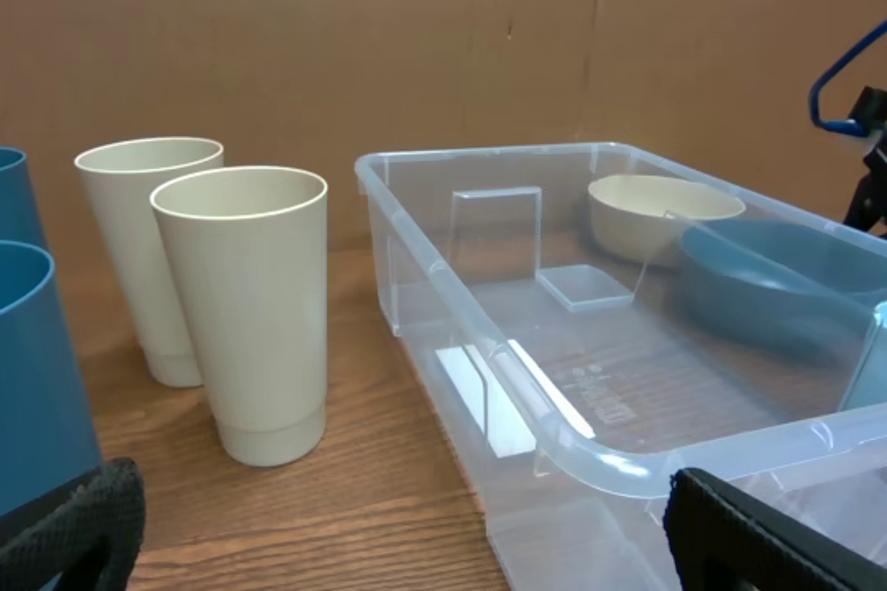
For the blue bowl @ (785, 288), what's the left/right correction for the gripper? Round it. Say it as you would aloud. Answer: Twenty-seven centimetres to the right
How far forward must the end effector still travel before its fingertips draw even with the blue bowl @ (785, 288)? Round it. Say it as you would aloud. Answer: Twenty-seven centimetres
